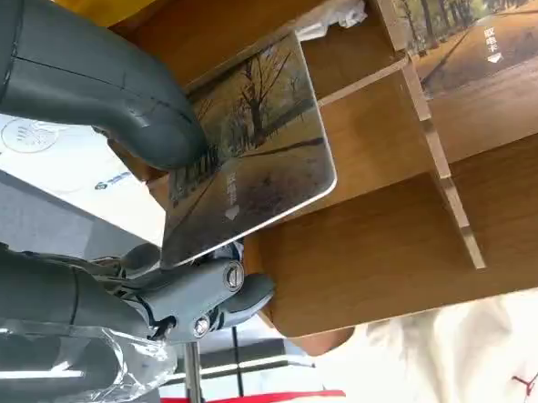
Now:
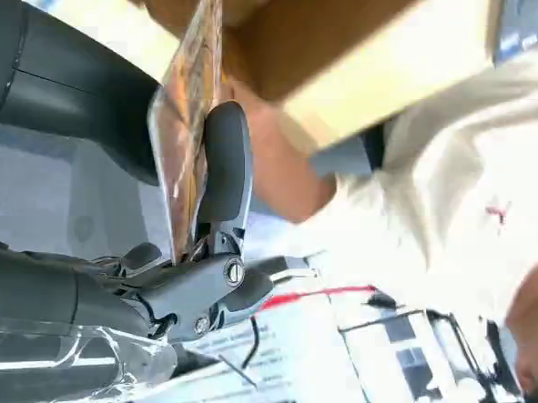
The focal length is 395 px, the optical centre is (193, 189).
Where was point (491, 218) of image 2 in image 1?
[518, 386]
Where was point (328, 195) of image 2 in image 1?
[346, 330]
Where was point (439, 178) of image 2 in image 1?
[463, 331]
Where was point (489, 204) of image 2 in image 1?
[516, 373]
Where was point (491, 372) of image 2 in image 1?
out of view
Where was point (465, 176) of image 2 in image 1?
[491, 333]
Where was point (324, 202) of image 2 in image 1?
[341, 337]
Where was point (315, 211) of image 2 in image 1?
[331, 346]
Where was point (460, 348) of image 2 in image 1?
out of view
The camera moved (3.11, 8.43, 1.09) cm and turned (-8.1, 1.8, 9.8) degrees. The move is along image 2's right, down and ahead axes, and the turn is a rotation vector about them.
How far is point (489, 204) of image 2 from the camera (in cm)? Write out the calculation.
In image 1: (516, 373)
Lens distortion: small
Without the rotation = (516, 373) rotated by (8.1, -1.8, -9.8) degrees = (503, 254)
Disparity in y = 254 − 204 = 50 px
Pixels from centre = 254 − 189 = 65 px
Depth = (focal length × move down − pixels from centre × move ahead) ÷ disparity = (395 × 8.43 − 65 × 1.09) ÷ 50 = (3329.85 − 70.85) ÷ 50 = 3259 ÷ 50 = 65.2 cm
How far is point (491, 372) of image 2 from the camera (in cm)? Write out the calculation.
In image 1: out of view, so can't triangulate
Depth by eye ≈ 158.0 cm
